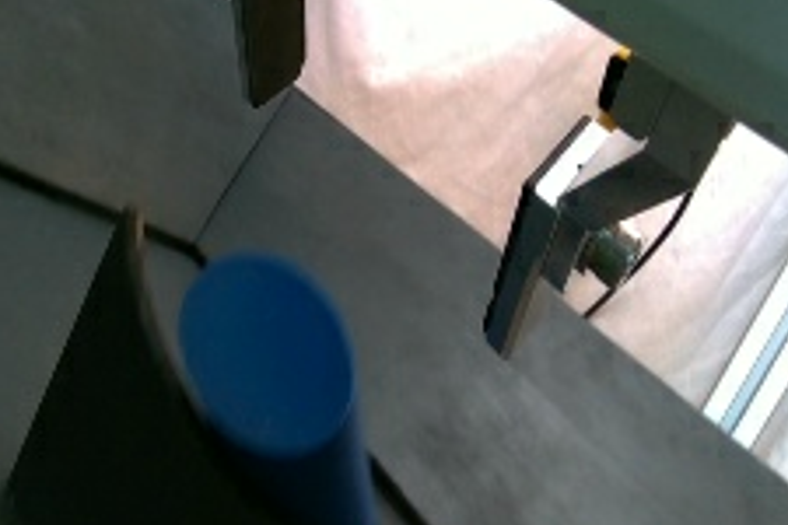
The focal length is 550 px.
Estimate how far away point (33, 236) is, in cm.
30.1
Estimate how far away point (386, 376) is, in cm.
39.0
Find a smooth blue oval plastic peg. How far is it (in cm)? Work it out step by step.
Position in the image: (267, 355)
Edge pixels: (229, 447), (355, 405)
Size in the image = √((355 − 229)² + (447 − 405)²) = 133 px
Physical size ≈ 2.9 cm
Distance from the camera = focal length × physical size ÷ size in the image = 550 × 2.9 ÷ 133 = 12.0 cm
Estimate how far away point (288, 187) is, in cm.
50.8
